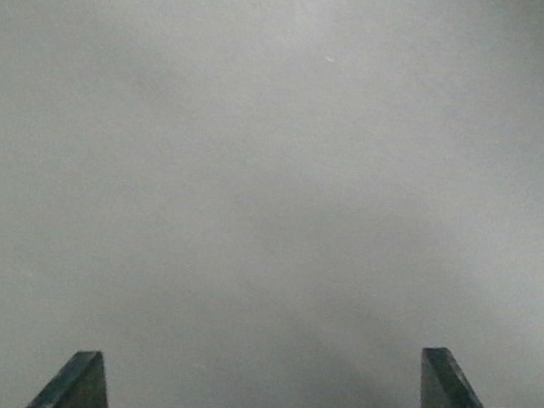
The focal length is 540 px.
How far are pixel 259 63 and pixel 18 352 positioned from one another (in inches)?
12.06

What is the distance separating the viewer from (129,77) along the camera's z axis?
15.50 inches

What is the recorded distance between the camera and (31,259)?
17.20 inches

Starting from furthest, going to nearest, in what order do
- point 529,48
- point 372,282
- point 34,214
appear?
point 34,214 > point 372,282 > point 529,48

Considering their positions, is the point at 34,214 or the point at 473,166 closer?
the point at 473,166

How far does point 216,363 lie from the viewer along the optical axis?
1.413 feet

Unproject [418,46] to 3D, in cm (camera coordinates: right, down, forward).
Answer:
(9.9, -10.6, 35.6)

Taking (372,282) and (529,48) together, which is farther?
(372,282)

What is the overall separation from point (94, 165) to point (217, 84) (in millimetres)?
113

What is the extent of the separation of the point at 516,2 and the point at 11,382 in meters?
0.48

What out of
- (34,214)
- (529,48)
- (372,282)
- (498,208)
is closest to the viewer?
(529,48)

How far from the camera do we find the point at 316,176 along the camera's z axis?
0.39 m

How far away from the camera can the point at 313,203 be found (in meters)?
0.39

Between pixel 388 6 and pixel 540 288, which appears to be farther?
pixel 540 288

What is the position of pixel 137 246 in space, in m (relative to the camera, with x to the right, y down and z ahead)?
(-0.102, 0.032, 0.420)

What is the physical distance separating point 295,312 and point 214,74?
0.18 m

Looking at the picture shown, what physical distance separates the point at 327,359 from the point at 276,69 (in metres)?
0.22

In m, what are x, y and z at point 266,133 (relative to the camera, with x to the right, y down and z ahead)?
(-0.004, -0.050, 0.386)

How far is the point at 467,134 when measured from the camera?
14.29 inches

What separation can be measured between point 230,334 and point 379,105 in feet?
0.68

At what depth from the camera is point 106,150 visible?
0.41 m

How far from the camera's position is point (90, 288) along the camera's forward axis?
43.4 cm

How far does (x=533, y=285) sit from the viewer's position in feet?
1.25
